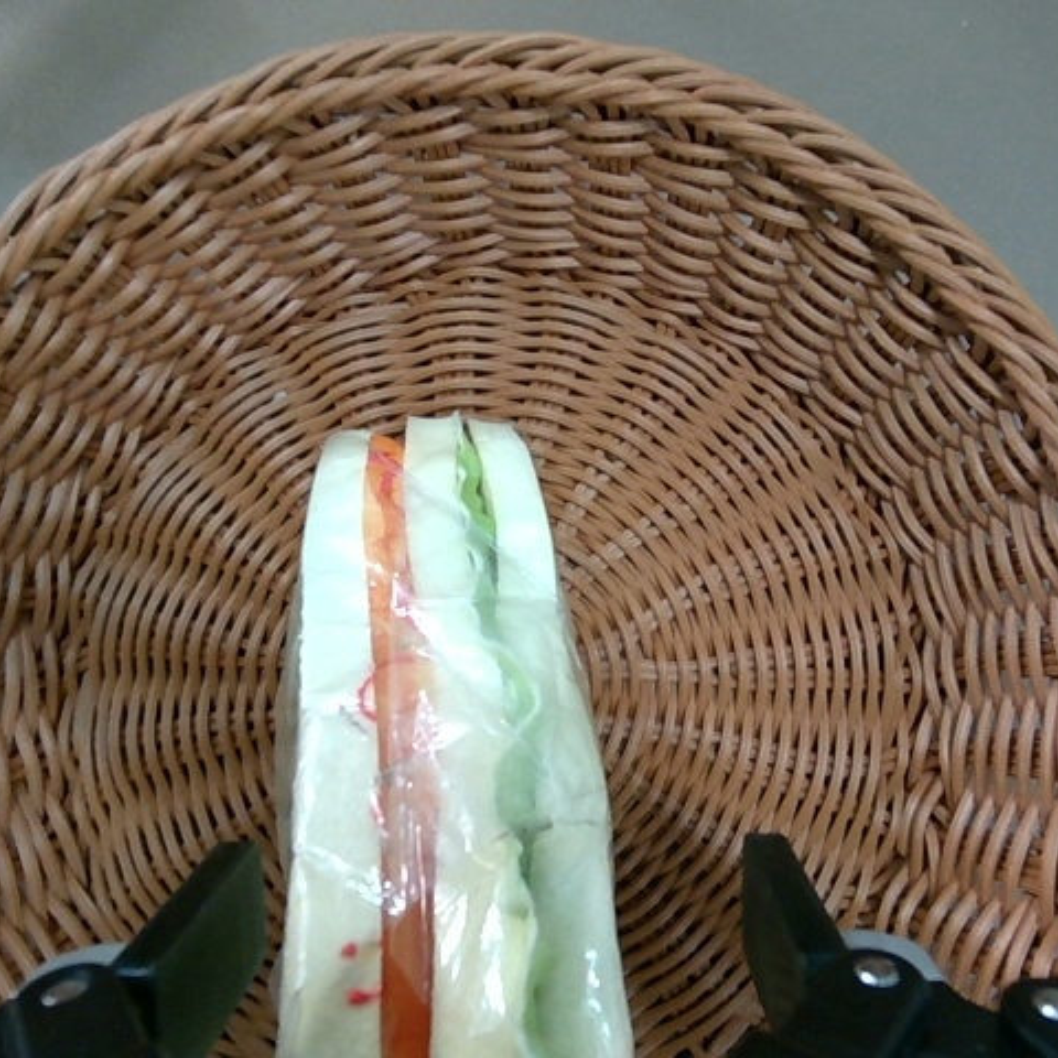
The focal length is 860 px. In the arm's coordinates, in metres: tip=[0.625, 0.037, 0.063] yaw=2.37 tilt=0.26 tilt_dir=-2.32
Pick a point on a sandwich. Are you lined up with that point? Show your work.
Sandwich: at (444, 787)
Spot straight below the gripper: (496, 815)
Gap right in the picture ≈ -0.005 m
Gap up in the picture ≈ 0.012 m
Picture right, in the arm's axes = (cos(yaw), sin(yaw)) = (cos(2.37), sin(2.37)) = (-0.717, 0.697)
Picture up, in the arm's axes = (-sin(yaw), cos(yaw)) = (-0.697, -0.717)
Move = gap right × picture right + gap up × picture up = -0.005 × (-0.717, 0.697) + 0.012 × (-0.697, -0.717) = (-0.005, -0.012) m
Goal = tip + move = (0.625, 0.037) + (-0.005, -0.012) = (0.620, 0.025) m
Length of the move = √((-0.005)² + (-0.012)²) = 0.013 m
Lined up (within 0.02 m)? 0.013 < 0.02, so yes
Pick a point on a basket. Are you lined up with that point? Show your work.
Basket: at (869, 585)
Spot straight below the gripper: (496, 815)
Gap right in the picture ≈ 0.092 m
Gap up in the picture ≈ 0.045 m
Picture right, in the arm's axes = (cos(yaw), sin(yaw)) = (cos(2.37), sin(2.37)) = (-0.717, 0.697)
Picture up, in the arm's axes = (-sin(yaw), cos(yaw)) = (-0.697, -0.717)
Move = gap right × picture right + gap up × picture up = 0.092 × (-0.717, 0.697) + 0.045 × (-0.697, -0.717) = (-0.097, 0.032) m
Goal = tip + move = (0.625, 0.037) + (-0.097, 0.032) = (0.528, 0.069) m
Length of the move = √((-0.097)² + 0.032²) = 0.102 m
Lined up (within 0.02 m)? 0.102 ≥ 0.02, so no
